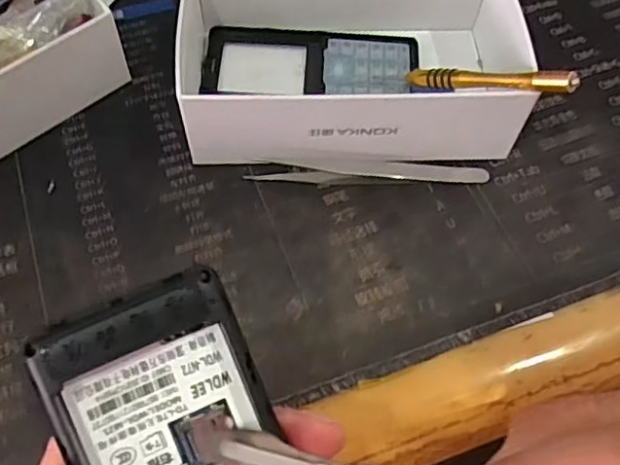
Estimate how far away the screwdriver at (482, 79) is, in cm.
31.3
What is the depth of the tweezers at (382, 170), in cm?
33.1
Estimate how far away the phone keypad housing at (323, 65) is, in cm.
36.7
